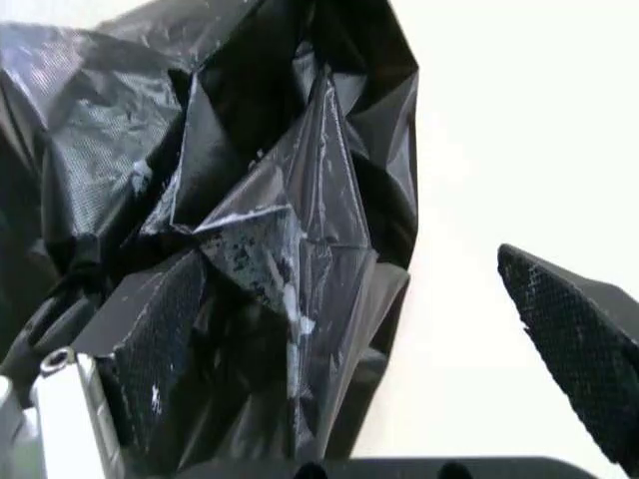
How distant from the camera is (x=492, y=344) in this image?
31.5 centimetres

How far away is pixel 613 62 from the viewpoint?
0.296 meters

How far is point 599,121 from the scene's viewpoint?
30.1 cm

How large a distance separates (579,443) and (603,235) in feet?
0.525

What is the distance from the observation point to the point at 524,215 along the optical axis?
0.307 m

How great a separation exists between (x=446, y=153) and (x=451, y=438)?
21.1 centimetres

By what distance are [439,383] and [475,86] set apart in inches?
8.48

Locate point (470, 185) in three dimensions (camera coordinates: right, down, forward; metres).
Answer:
(0.146, -0.041, 0.304)

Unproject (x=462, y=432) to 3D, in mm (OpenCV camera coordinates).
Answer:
(147, 142, 321)

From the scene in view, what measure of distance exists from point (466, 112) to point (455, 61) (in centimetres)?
3.6

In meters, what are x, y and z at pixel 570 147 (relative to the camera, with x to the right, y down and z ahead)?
(0.241, -0.069, 0.302)

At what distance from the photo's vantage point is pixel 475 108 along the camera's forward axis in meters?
0.299

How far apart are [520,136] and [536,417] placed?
0.210 m

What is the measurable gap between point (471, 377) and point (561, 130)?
196 mm

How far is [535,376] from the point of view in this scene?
319 mm

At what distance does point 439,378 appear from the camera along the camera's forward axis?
0.317 m

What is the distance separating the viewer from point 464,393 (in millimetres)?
318

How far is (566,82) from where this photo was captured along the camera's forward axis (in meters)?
0.297
